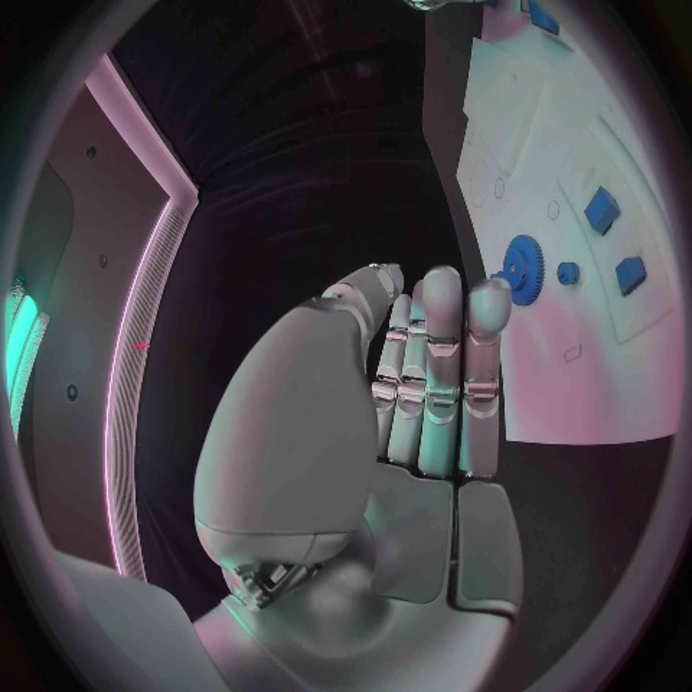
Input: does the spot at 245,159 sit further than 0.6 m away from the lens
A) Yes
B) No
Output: A
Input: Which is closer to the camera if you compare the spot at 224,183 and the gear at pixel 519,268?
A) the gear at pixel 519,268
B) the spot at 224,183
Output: A
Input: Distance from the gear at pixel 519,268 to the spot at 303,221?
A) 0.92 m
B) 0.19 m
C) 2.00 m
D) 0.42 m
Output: A
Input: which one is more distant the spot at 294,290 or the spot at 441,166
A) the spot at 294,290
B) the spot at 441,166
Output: A
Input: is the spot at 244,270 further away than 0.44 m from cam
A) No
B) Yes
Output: B
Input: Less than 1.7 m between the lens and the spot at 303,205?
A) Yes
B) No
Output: A
